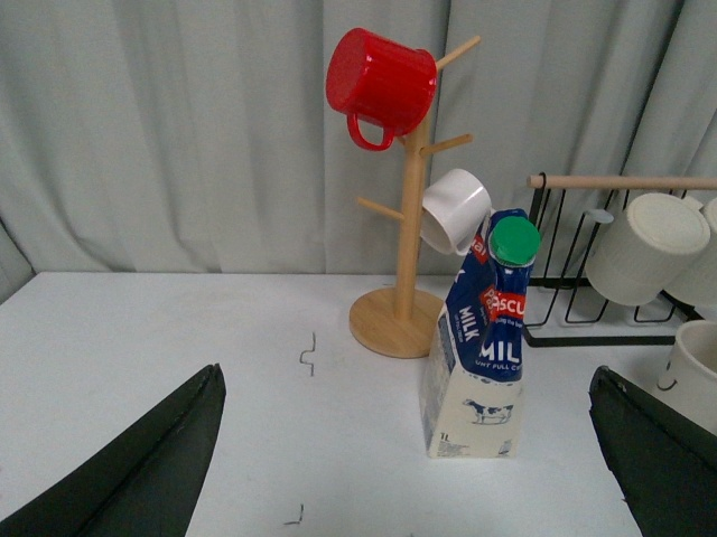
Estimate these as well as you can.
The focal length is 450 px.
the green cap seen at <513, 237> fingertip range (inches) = 8.1
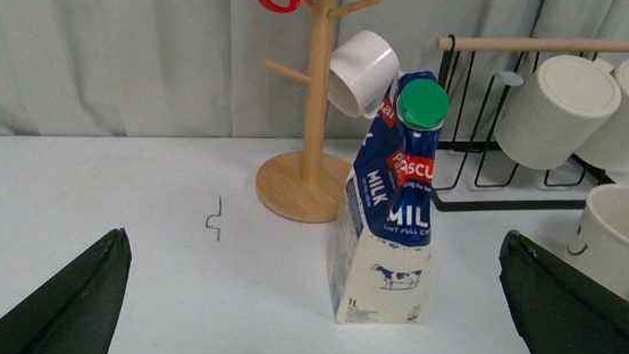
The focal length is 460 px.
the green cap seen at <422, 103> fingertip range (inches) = 8.1
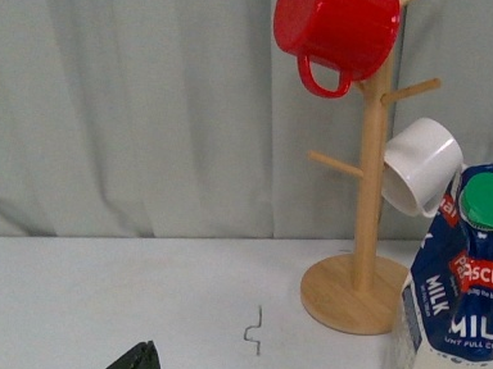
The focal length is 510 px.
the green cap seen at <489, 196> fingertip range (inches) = 8.1
